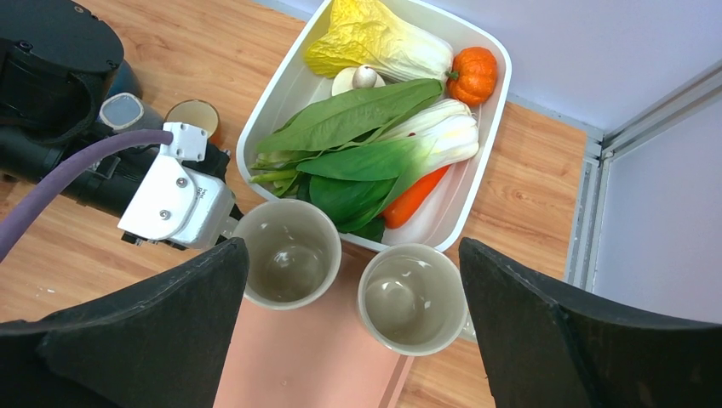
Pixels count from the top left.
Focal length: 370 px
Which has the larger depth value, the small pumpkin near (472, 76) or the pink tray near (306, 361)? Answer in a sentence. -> From the camera's viewpoint, the farther of the small pumpkin near (472, 76) and the pink tray near (306, 361) is the small pumpkin.
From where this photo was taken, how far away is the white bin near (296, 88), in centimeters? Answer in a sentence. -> The white bin near (296, 88) appears at a camera distance of 49.9 cm.
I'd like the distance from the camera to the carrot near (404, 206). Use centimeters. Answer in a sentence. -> Looking through the camera, the carrot near (404, 206) is about 45.1 cm away.
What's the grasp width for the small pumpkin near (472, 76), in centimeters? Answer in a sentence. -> Width-wise, the small pumpkin near (472, 76) comes in at 6.4 cm.
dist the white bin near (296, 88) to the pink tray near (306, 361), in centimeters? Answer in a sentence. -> The pink tray near (306, 361) lies at a distance from the white bin near (296, 88) of about 34.7 cm.
